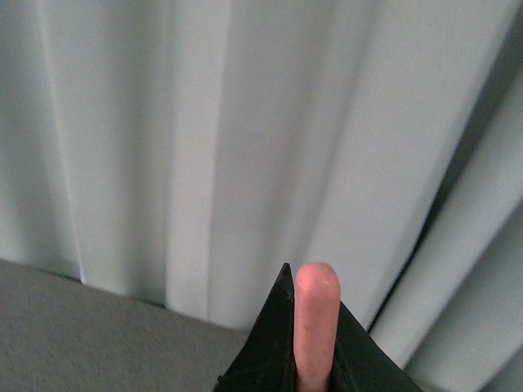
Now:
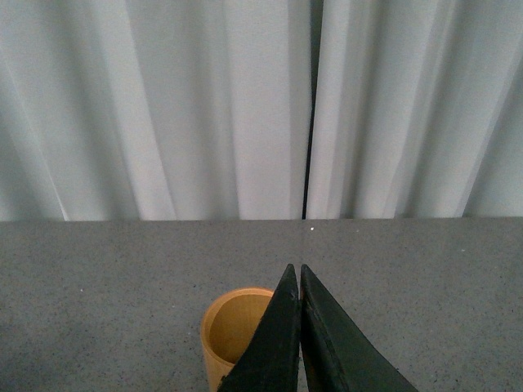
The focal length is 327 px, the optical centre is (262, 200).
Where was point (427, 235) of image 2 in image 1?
out of view
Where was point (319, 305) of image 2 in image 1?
on the gripper
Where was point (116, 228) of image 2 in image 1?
[134, 313]
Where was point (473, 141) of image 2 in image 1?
out of view
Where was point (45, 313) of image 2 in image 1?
out of view
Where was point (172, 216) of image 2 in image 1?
[203, 314]
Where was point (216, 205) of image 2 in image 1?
hidden
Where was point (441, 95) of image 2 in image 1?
out of view
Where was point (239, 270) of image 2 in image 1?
out of view
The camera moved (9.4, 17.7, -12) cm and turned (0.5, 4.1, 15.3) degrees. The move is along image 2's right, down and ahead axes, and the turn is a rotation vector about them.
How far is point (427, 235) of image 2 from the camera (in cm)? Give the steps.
Match in image 1: out of view, so can't triangulate
Depth ≈ 57.7 cm
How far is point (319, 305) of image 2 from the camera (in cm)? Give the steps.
Match in image 1: it moves with the camera, so can't triangulate
Depth ≈ 8.0 cm
